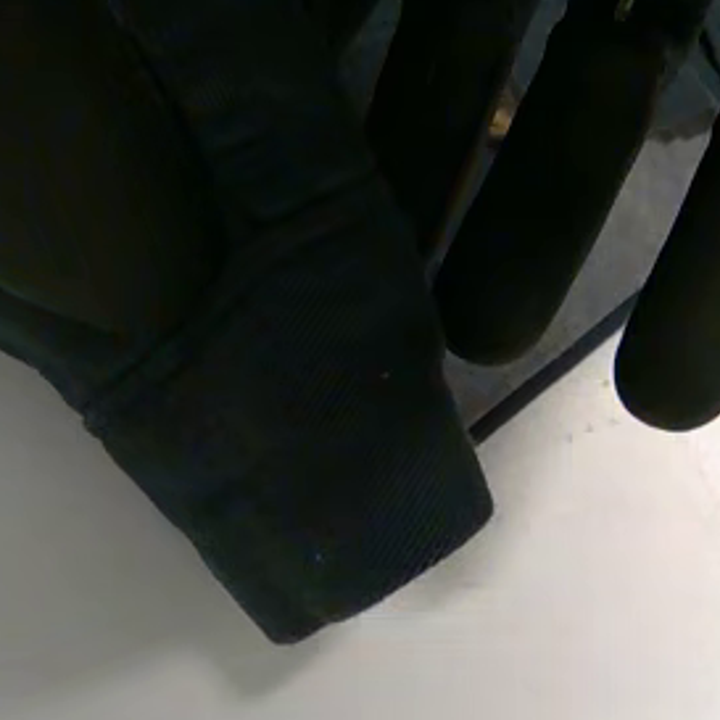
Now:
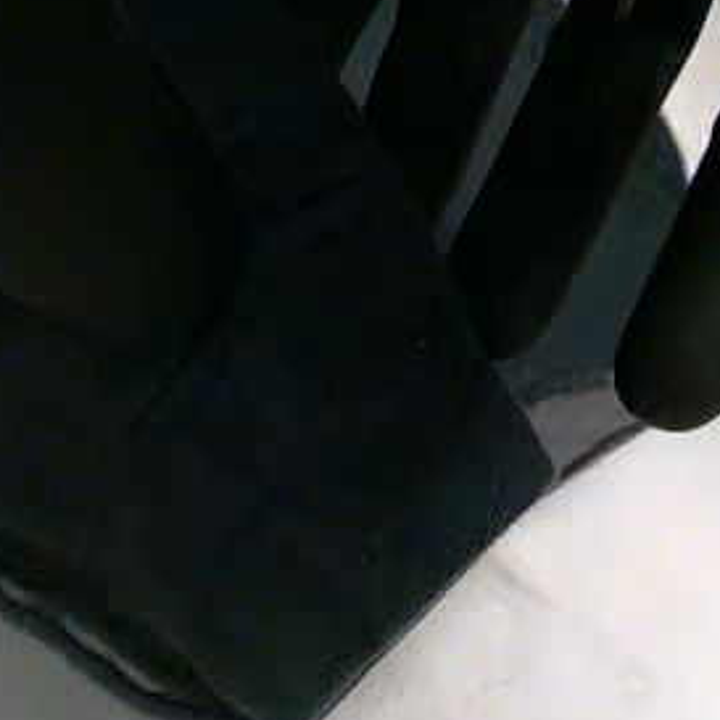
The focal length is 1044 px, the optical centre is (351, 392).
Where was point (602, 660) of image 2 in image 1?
out of view
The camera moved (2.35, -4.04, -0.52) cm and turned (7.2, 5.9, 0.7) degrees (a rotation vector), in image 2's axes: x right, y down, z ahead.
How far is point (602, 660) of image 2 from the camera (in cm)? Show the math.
Same point in image 1: out of view, so can't triangulate
Depth ≈ 26.2 cm
